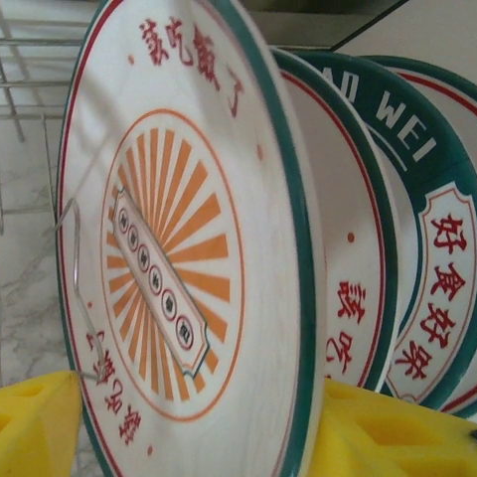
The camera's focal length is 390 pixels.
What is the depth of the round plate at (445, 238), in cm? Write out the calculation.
Physical size ≈ 11.3 cm
Edges: (379, 65), (456, 385)
Apparent size = sqrt((456 - 379)^2 + (385 - 65)^2) = 329 px
Depth = focal length * physical size / apparent size = 390 * 11.3 / 329 = 13.4 cm
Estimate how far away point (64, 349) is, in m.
0.244
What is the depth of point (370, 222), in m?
0.114
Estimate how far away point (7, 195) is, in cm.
25.8
